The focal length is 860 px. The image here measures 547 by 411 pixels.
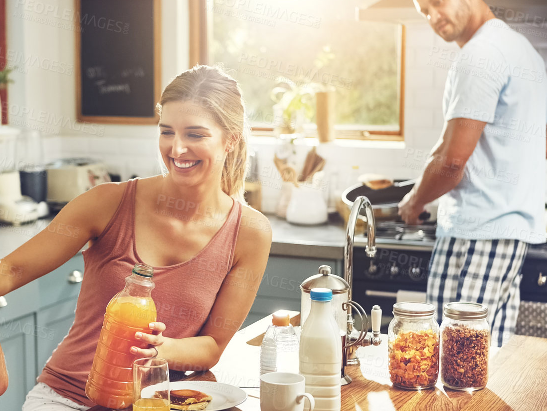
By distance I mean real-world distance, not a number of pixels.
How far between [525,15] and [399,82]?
83 cm

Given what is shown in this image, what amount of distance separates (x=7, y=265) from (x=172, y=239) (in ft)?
1.33

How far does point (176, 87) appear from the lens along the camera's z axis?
2100 millimetres

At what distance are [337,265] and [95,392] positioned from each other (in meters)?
1.90

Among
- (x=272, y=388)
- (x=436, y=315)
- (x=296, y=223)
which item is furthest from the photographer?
(x=296, y=223)

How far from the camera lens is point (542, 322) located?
128 inches

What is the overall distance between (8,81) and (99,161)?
681 mm

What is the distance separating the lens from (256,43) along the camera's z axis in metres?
4.32

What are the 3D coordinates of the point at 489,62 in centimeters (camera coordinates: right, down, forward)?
(70, -46, 285)

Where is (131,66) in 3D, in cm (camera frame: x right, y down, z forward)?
(-73, -72, 441)

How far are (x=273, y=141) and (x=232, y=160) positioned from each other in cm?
204

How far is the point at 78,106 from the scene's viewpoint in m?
4.50

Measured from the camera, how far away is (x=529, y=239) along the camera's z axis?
300 cm

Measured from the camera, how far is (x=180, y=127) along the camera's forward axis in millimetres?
2065

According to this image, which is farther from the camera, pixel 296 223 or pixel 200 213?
pixel 296 223

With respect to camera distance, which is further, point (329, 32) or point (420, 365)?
point (329, 32)

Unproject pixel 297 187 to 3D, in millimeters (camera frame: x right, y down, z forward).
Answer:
(113, -86, 4006)

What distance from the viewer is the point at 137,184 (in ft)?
7.13

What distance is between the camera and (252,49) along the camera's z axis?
14.2 feet

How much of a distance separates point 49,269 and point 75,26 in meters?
2.68

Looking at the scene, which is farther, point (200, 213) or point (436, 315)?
point (436, 315)

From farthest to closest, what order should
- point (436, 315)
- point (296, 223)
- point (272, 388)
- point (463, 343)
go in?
point (296, 223) → point (436, 315) → point (463, 343) → point (272, 388)

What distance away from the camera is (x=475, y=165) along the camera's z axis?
2.97m
